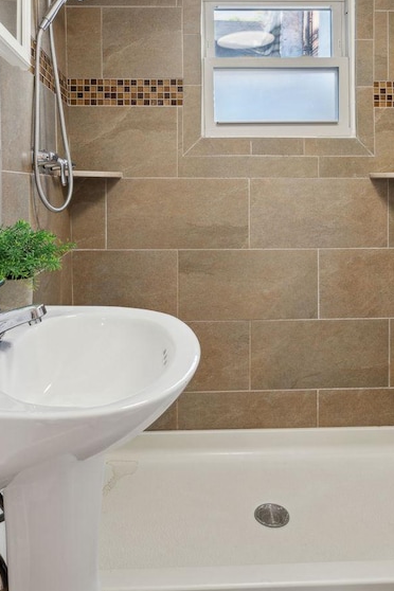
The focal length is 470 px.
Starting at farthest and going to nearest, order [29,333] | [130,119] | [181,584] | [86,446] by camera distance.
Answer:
1. [130,119]
2. [181,584]
3. [29,333]
4. [86,446]

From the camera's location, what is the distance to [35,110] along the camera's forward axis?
4.76 ft

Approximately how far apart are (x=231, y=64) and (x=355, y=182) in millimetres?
769

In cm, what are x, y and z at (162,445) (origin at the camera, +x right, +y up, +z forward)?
(-15, -64, 220)

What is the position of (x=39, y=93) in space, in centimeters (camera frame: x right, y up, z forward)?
(-54, 69, 149)

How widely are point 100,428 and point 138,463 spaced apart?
161cm

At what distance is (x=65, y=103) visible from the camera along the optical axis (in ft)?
6.21

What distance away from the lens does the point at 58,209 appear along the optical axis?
5.44 feet

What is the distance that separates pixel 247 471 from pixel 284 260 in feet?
2.95

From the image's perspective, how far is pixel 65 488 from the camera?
81 cm

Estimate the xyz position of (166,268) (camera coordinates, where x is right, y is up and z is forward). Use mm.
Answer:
(-136, 131, 2086)

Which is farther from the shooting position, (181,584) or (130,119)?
(130,119)

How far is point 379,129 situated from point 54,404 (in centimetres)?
177

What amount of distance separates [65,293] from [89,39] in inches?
43.2

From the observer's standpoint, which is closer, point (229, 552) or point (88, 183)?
point (229, 552)

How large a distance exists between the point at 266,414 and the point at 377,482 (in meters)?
0.50

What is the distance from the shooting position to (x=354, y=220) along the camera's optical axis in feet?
6.85

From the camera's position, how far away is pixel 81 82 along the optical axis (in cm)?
189

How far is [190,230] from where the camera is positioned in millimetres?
2054

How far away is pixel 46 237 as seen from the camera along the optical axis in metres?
1.05

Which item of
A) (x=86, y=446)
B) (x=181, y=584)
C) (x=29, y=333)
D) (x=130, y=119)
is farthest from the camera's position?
(x=130, y=119)

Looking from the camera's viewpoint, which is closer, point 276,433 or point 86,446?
point 86,446

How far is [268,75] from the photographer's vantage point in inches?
79.3
